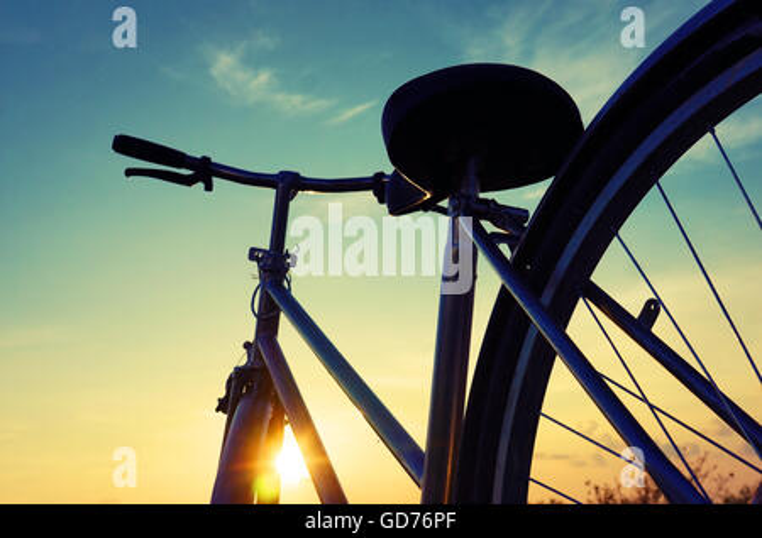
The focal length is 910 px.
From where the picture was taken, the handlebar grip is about 4 feet away.
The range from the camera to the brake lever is 4 feet.
